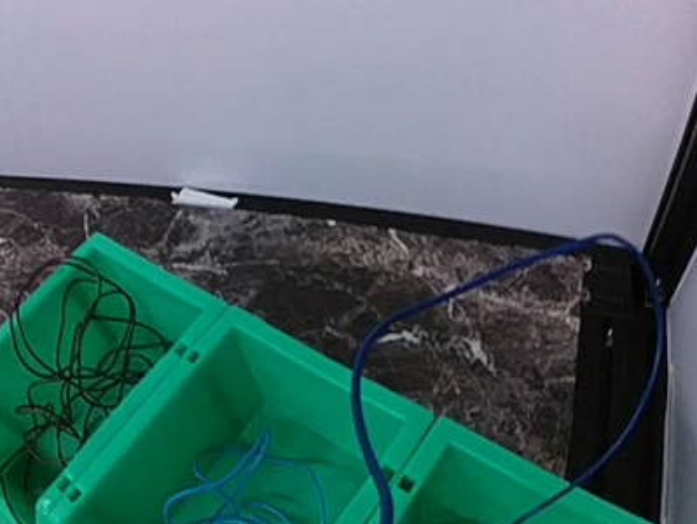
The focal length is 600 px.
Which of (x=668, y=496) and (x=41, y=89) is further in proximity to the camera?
(x=41, y=89)

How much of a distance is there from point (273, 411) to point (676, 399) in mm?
268

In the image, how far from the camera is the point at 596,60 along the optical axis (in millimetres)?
333

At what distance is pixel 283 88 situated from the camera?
0.42 m

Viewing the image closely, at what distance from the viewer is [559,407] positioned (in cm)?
32.9

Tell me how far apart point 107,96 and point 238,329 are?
0.29 metres

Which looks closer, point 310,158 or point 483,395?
point 483,395

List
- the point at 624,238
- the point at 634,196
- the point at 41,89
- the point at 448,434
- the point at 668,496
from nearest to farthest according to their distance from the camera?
the point at 448,434 → the point at 668,496 → the point at 634,196 → the point at 624,238 → the point at 41,89

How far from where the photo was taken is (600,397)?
35.3 cm

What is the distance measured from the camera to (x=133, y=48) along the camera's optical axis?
0.43 m

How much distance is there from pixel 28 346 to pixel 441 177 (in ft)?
1.01

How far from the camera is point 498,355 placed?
0.36 meters

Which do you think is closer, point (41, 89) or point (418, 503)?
point (418, 503)

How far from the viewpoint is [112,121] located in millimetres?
492

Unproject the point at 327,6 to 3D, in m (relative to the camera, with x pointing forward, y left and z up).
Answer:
(0.362, 0.014, 0.164)

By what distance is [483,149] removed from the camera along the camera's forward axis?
0.41 metres

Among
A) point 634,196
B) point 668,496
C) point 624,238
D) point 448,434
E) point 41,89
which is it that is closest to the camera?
point 448,434

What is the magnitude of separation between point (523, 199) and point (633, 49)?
0.15 meters

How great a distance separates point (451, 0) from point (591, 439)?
278mm

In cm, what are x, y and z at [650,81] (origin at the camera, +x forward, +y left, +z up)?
(32.9, -18.5, 11.6)

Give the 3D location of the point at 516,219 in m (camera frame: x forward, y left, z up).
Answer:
(0.450, -0.129, 0.034)

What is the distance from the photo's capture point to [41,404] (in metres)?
0.34

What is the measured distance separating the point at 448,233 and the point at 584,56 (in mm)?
173
